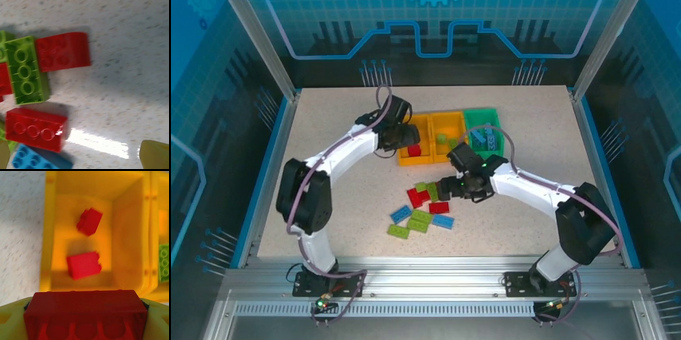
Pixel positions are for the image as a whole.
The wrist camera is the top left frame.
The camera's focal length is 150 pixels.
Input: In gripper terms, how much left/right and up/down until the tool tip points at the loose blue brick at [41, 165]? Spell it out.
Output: Thirty-five millimetres left, seventy-one millimetres down
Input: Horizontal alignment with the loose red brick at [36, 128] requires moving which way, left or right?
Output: Left
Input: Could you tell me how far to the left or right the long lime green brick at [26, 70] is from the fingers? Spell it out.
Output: Forty-seven millimetres left
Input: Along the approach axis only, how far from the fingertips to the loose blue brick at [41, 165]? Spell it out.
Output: Forty-one millimetres
